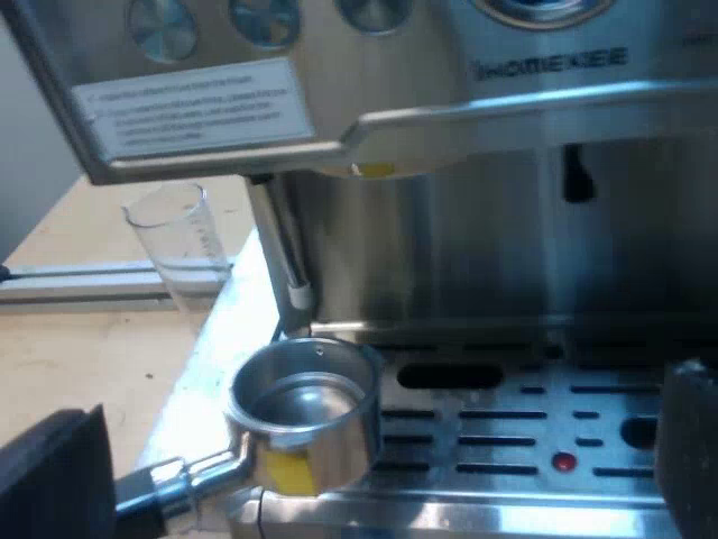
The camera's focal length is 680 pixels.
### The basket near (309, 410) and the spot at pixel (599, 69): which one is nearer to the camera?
the spot at pixel (599, 69)

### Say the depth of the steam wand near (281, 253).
37.8 centimeters

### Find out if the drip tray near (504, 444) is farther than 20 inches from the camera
nope

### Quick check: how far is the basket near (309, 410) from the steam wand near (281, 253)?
11.4 centimeters

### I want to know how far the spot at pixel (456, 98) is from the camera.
19.4 centimeters

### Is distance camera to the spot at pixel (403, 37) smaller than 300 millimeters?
yep

